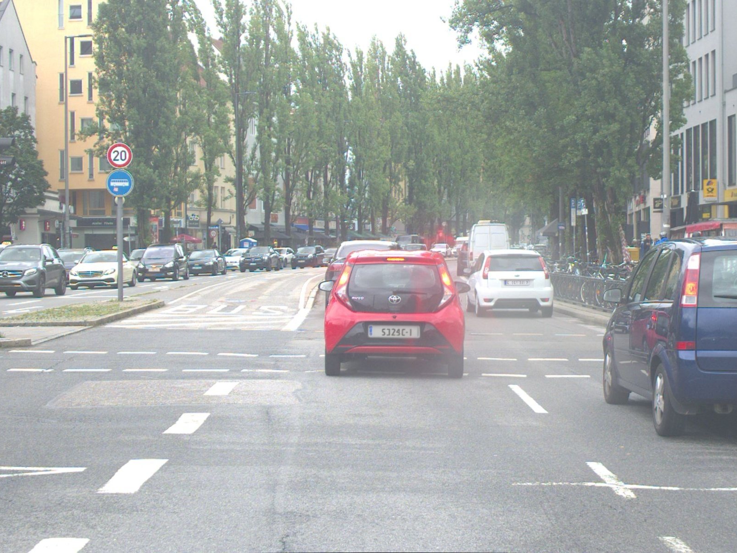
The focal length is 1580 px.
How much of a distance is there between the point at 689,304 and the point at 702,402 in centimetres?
80

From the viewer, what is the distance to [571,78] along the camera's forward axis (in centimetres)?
7100

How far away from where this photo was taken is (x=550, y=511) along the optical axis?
9.17 metres

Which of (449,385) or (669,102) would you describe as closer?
(449,385)

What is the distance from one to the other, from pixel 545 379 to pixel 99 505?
30.4ft

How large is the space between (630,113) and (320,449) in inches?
2059

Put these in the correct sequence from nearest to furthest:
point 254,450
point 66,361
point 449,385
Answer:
point 254,450 → point 449,385 → point 66,361

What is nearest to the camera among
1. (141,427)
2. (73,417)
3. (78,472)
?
(78,472)

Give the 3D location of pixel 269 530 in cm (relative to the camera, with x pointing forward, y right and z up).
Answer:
(840, -53, -134)

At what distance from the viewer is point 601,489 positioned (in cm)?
986

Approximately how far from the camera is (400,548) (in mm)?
8004

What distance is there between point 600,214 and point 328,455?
6258cm

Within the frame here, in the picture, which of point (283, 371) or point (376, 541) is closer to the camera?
point (376, 541)

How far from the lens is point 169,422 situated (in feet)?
44.1

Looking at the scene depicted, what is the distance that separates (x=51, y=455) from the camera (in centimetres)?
1117

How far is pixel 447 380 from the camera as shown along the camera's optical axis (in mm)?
17609

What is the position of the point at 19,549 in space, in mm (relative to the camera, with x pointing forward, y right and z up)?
(7881, -1742, -1351)

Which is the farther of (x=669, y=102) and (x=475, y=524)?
(x=669, y=102)

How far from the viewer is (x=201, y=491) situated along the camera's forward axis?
9.69 meters

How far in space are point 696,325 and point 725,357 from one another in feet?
1.35

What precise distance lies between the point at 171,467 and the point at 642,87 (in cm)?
5301

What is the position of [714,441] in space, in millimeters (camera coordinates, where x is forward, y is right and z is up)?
(11783, 2582, -1226)

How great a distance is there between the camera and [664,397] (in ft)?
42.3
